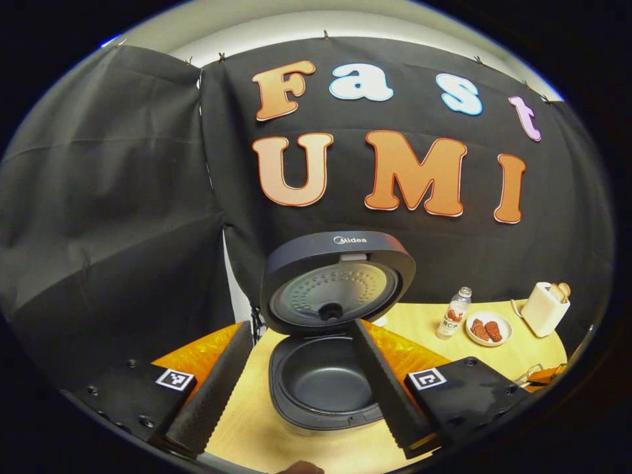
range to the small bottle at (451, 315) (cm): 47
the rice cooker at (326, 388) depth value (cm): 33
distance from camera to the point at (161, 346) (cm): 54
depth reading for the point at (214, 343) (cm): 10
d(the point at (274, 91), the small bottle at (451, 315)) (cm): 112
